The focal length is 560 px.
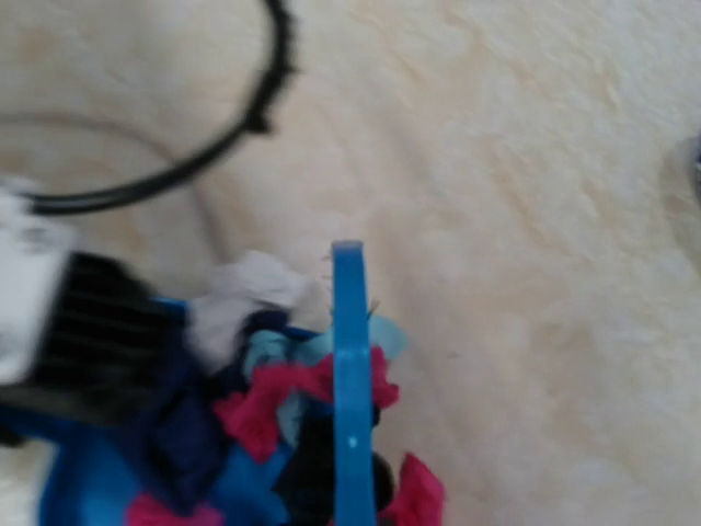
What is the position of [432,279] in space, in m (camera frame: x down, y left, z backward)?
(0.008, -0.042, -0.268)

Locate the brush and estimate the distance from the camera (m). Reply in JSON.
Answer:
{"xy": [351, 373], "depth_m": 0.114}

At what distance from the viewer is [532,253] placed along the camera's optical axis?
0.284 m

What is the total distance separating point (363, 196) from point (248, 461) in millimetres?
136

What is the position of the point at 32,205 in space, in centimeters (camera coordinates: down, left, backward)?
(-1.3, 7.0, -11.5)

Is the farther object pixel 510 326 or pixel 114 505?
pixel 510 326

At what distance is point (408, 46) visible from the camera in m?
0.316

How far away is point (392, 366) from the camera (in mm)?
251

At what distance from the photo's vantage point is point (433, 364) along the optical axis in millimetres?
254

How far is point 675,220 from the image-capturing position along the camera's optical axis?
0.313 m

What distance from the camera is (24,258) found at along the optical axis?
108 millimetres

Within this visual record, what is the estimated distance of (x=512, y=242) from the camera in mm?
284

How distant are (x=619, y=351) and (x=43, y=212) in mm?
272

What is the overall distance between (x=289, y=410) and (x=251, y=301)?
5.0 cm

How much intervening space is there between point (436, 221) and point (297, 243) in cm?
7.2

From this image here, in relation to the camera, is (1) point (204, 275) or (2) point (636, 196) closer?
(1) point (204, 275)

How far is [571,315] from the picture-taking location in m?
0.276

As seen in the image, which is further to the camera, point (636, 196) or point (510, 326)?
point (636, 196)

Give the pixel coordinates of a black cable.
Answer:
(219, 153)
